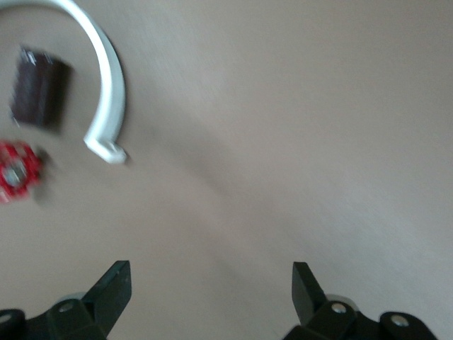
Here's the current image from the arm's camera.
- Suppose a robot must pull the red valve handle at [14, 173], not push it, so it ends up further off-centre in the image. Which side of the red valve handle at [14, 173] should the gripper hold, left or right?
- Left.
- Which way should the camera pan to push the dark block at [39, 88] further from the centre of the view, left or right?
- Right.
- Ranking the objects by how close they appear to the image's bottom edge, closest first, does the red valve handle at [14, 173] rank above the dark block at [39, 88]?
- Yes.
